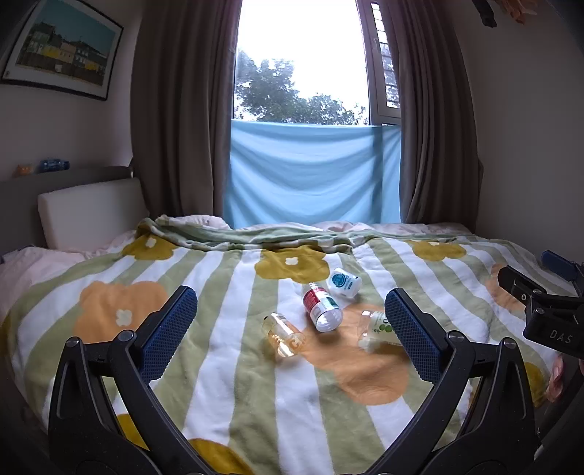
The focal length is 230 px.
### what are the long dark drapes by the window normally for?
they're for blocking light and giving the room some privacy.

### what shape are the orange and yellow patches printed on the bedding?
rounded flower shapes

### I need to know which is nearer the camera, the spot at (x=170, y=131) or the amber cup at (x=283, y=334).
amber cup at (x=283, y=334)

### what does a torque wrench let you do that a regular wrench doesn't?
it lets you tighten a bolt to a specific torque.

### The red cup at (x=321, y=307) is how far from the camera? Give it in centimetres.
47.0

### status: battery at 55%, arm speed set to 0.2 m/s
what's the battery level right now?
the battery is at 55%.

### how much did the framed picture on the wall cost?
i can't tell what it cost just from a photo.

